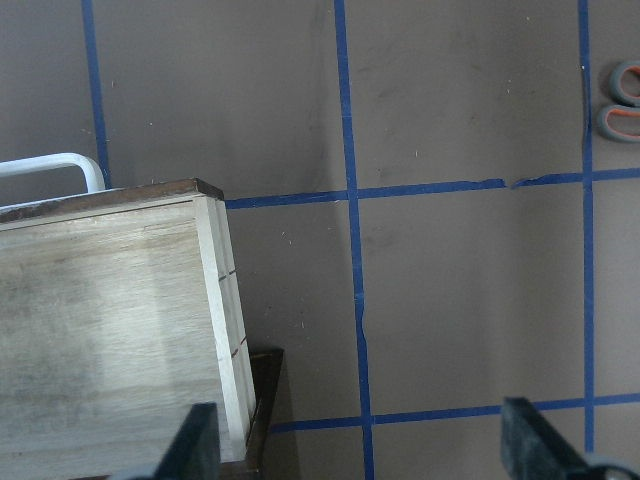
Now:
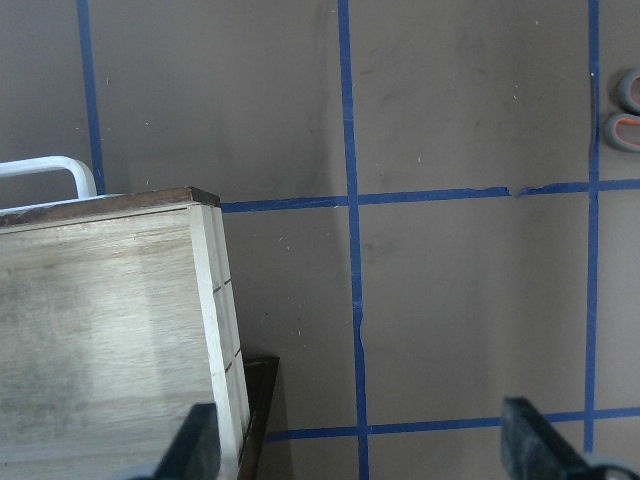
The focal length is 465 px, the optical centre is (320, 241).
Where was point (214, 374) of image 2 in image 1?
[221, 359]
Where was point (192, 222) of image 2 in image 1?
[197, 213]
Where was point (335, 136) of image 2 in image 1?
[334, 132]
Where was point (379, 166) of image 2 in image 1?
[377, 161]
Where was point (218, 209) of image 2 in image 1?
[222, 202]
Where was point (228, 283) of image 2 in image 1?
[233, 274]
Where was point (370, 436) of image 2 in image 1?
[374, 426]
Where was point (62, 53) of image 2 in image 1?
[68, 57]
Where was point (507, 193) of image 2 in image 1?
[503, 185]
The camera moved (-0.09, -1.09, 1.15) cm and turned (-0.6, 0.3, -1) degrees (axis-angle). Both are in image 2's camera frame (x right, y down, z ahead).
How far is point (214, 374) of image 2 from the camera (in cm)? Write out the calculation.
In image 1: (221, 359)
Lens distortion: small
Without the rotation = (221, 359) rotated by (0.6, -0.3, 1) degrees = (217, 352)
Parallax in y = 352 - 374 = -22 px
Pixels from centre = 352 - 241 = 111 px
Depth = (focal length · move down - pixels from centre · move ahead) / parallax = (465 · (-1.09) - 111 · 1.15) / (-22) = (-506.85 - 127.65) / (-22) = -634.5 / (-22) = 28.8 cm
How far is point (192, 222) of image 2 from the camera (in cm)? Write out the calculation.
In image 1: (197, 213)
Lens distortion: small
Without the rotation = (197, 213) rotated by (0.6, -0.3, 1) degrees = (195, 206)
Parallax in y = 206 - 222 = -16 px
Pixels from centre = 206 - 241 = -35 px
Depth = (focal length · move down - pixels from centre · move ahead) / parallax = (465 · (-1.09) - (-35) · 1.15) / (-16) = (-506.85 - (-40.25)) / (-16) = -466.6 / (-16) = 29.2 cm
